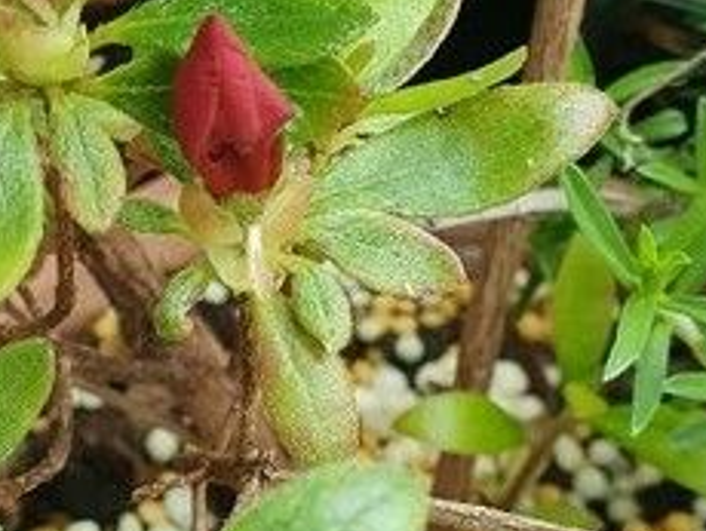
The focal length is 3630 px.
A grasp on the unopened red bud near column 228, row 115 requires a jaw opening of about 13 mm.
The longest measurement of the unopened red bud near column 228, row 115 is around 20 mm.
